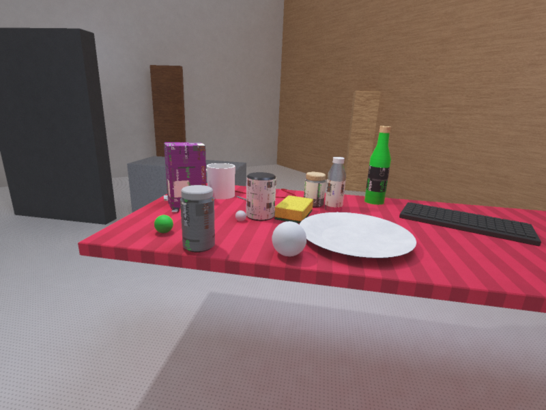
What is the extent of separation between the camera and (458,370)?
115.6 cm

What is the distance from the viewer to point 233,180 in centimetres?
94.7

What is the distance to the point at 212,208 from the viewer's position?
0.59 metres

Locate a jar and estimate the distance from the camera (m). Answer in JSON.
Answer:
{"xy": [315, 188], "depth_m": 0.870}

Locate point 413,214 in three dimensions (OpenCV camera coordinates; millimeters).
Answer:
(377, 25, 825)

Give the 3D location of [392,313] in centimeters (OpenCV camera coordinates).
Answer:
(56.7, 51.2, 146.2)

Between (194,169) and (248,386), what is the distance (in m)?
0.76

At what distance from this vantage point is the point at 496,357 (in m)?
1.23

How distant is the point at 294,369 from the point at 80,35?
2.26 m

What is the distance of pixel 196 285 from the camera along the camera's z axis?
1.61 metres

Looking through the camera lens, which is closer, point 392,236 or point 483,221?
point 392,236

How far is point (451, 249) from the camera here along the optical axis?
659 mm

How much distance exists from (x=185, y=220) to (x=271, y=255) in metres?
0.18

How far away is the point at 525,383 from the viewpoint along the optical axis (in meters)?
1.11

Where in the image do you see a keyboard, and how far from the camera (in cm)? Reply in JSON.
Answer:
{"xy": [471, 223], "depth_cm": 77.6}

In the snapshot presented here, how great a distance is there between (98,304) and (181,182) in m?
0.98

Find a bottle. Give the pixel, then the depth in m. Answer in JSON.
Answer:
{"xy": [379, 169], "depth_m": 0.915}

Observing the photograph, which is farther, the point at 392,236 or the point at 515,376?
the point at 515,376

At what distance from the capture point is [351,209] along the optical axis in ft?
2.93

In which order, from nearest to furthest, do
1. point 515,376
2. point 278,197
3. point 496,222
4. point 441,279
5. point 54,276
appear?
point 441,279 < point 496,222 < point 278,197 < point 515,376 < point 54,276
